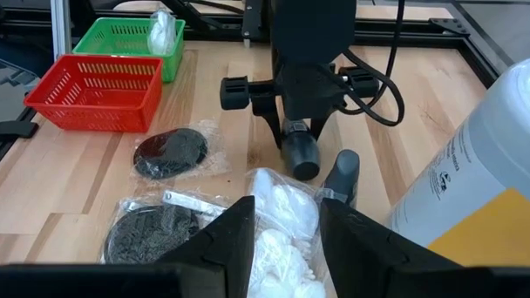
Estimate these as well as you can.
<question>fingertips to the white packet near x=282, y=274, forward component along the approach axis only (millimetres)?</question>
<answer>Still 105 mm.</answer>
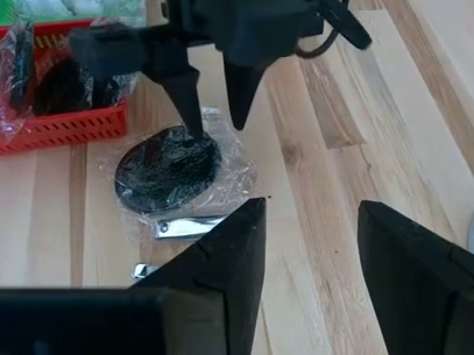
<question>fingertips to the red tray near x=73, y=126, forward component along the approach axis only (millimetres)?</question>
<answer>Still 207 mm.</answer>
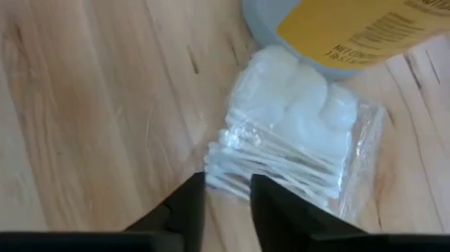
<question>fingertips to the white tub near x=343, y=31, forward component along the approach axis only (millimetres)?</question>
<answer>Still 28 mm.</answer>
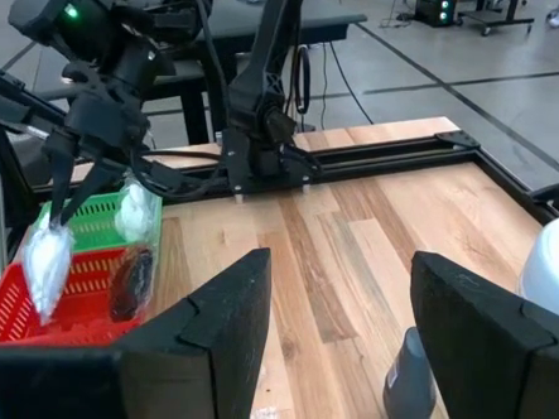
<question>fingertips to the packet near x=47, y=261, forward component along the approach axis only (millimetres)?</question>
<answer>Still 216 mm.</answer>
